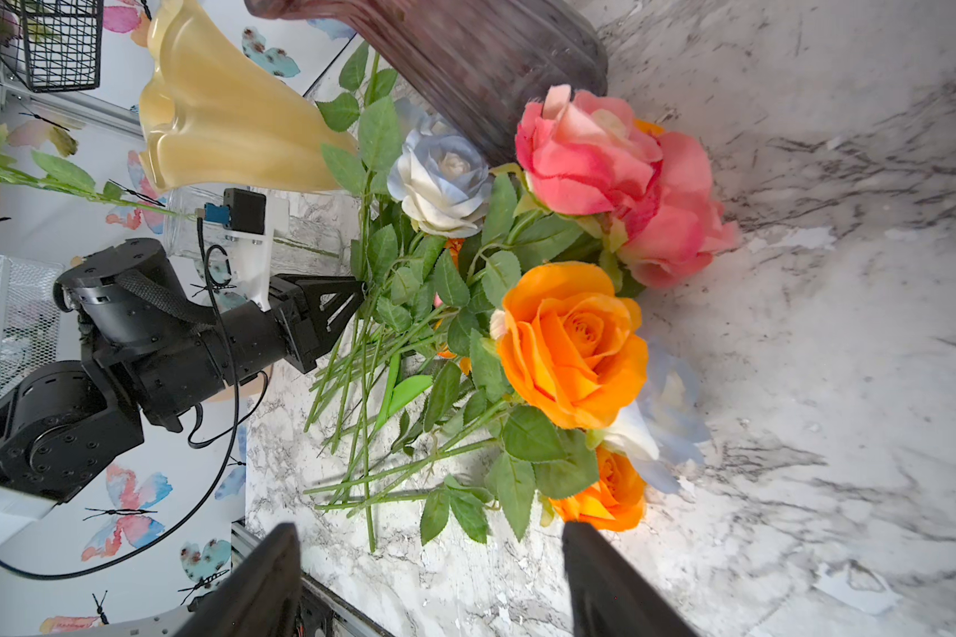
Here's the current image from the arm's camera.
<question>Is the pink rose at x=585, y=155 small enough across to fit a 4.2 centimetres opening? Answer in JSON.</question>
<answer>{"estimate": false}</answer>
